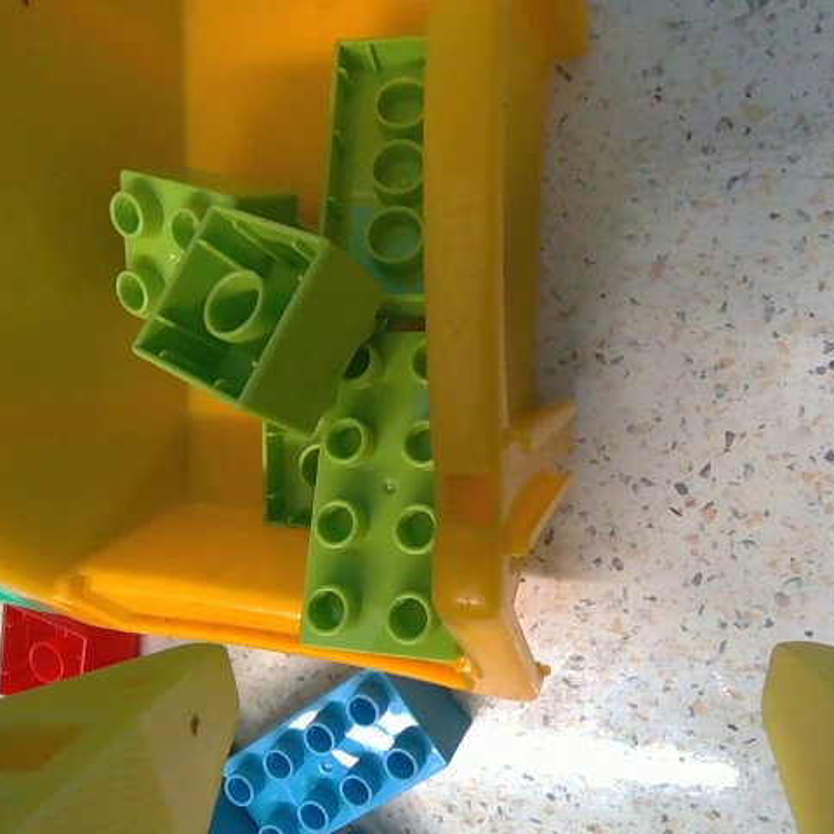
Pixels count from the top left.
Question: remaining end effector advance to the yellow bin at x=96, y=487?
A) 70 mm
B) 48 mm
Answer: A

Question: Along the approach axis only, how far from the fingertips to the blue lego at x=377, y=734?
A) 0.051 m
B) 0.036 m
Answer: A

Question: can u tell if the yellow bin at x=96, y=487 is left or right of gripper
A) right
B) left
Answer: B

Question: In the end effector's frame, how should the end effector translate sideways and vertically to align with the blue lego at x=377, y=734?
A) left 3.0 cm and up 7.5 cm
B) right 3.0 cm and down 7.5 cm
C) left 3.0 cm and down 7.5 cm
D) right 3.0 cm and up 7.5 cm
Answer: C

